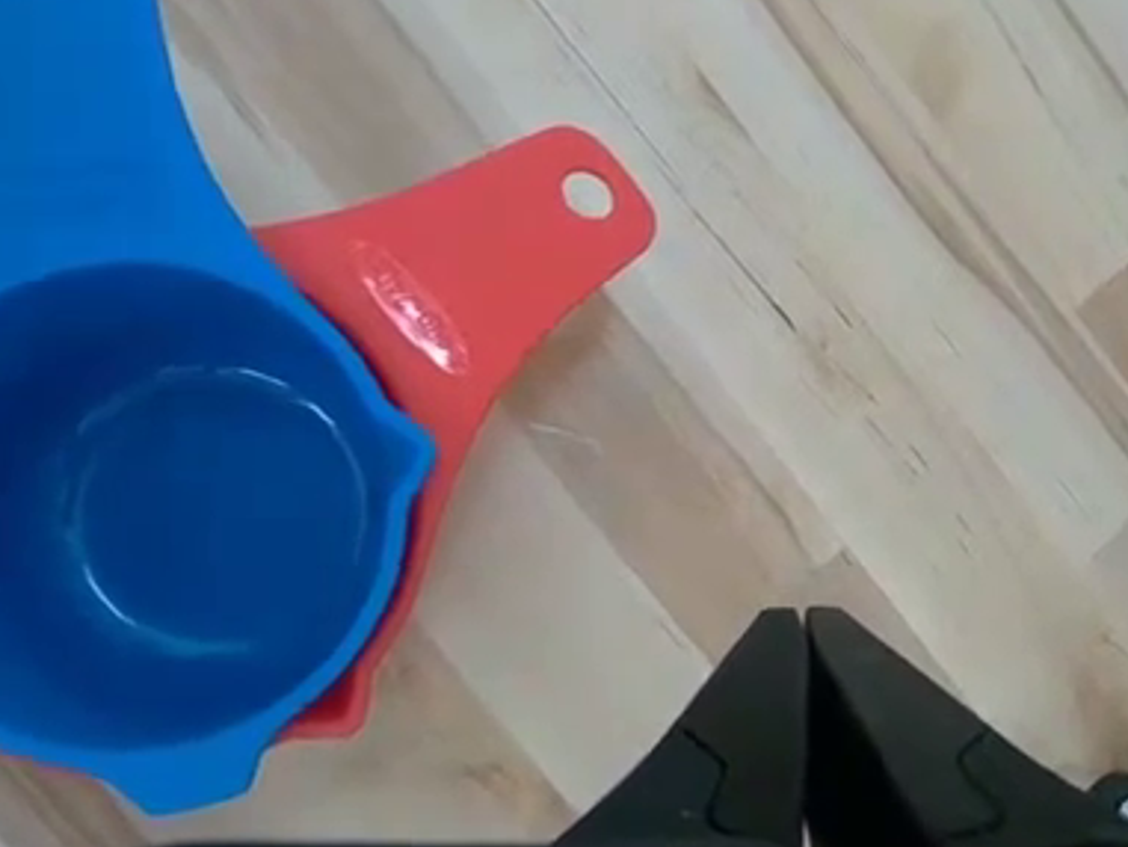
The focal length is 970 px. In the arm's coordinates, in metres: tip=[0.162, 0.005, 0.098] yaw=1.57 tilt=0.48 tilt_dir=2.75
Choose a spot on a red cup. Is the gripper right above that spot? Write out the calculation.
Red cup: at (475, 247)
Going straight down, the gripper lands at: (656, 612)
Error right in the picture ≈ -0.039 m
Error up in the picture ≈ 0.065 m
Picture right, in the arm's axes = (cos(yaw), sin(yaw)) = (cos(1.57), sin(1.57)) = (0.001, 1.000)
Picture up, in the arm's axes = (-sin(yaw), cos(yaw)) = (-1.000, 0.001)
Move = error right × picture right + error up × picture up = -0.039 × (0.001, 1.000) + 0.065 × (-1.000, 0.001) = (-0.065, -0.039) m
Target = tip + move = (0.162, 0.005) + (-0.065, -0.039) = (0.097, -0.034) m
Length of the move = √((-0.065)² + (-0.039)²) = 0.076 m
Lined up (within 0.02 m)? 0.076 ≥ 0.02, so no
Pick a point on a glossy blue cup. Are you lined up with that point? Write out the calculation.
Glossy blue cup: at (119, 528)
Going straight down, the gripper lands at: (656, 612)
Error right in the picture ≈ -0.107 m
Error up in the picture ≈ 0.018 m
Picture right, in the arm's axes = (cos(yaw), sin(yaw)) = (cos(1.57), sin(1.57)) = (0.001, 1.000)
Picture up, in the arm's axes = (-sin(yaw), cos(yaw)) = (-1.000, 0.001)
Move = error right × picture right + error up × picture up = -0.107 × (0.001, 1.000) + 0.018 × (-1.000, 0.001) = (-0.018, -0.107) m
Target = tip + move = (0.162, 0.005) + (-0.018, -0.107) = (0.144, -0.102) m
Length of the move = √((-0.018)² + (-0.107)²) = 0.109 m
Lined up (within 0.02 m)? 0.109 ≥ 0.02, so no
